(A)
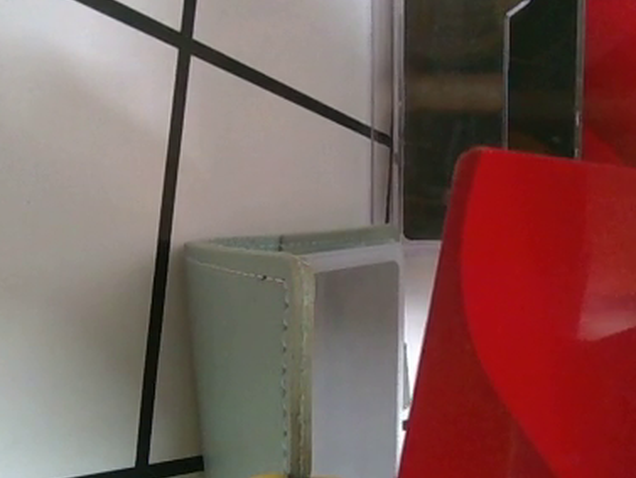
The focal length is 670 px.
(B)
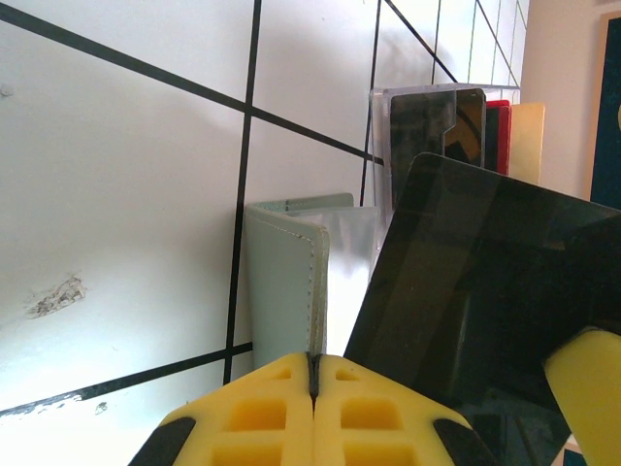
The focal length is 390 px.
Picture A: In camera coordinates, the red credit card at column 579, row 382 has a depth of 8.6 centimetres.
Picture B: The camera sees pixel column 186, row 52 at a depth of 13.0 centimetres.
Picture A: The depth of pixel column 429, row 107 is 22.1 centimetres.
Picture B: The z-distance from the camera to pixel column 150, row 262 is 12.7 centimetres.
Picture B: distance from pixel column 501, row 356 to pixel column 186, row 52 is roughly 13.2 centimetres
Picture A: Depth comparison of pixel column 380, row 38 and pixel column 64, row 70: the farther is pixel column 380, row 38.
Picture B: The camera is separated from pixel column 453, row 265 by 8.8 centimetres.
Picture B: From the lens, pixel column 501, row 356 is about 8.9 centimetres away.
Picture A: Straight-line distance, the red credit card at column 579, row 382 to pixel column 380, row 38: 16.4 centimetres.
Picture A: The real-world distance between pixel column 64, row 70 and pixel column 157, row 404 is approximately 7.6 centimetres.
